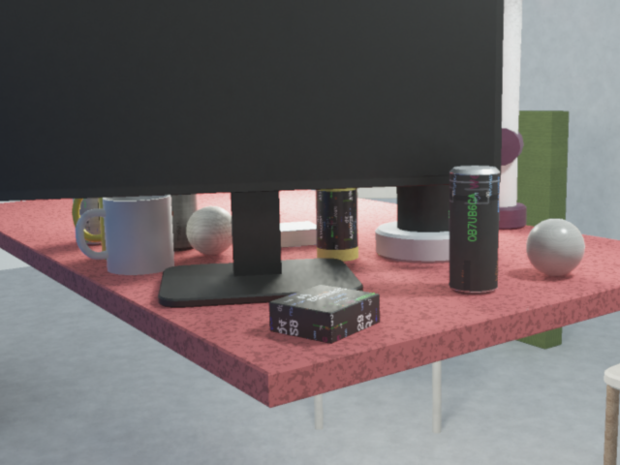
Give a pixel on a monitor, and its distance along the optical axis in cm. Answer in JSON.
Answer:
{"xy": [233, 110], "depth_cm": 88.7}

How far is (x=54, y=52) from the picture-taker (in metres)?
0.853

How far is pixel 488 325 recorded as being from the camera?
77.1 centimetres

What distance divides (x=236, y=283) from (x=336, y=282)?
110 mm

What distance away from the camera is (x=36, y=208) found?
159.7 cm

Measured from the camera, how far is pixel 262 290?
862 millimetres

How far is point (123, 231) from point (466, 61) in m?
0.453

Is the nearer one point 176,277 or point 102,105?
point 102,105

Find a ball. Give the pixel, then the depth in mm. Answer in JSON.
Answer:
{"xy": [209, 231], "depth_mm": 1067}

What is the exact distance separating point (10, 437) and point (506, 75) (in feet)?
6.889

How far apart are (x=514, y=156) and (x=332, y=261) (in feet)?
1.278

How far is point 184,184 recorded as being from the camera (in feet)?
2.934

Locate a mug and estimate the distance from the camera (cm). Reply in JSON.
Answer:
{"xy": [133, 234], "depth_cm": 98.6}

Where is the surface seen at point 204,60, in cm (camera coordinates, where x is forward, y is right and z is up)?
(87.4, -11.3, 18.5)

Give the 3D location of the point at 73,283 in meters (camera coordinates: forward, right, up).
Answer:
(1.035, -0.300, -0.064)

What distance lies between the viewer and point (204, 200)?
1.670 metres

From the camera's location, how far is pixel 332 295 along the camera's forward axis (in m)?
0.756

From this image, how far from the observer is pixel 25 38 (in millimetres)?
847

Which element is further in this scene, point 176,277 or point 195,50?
point 176,277
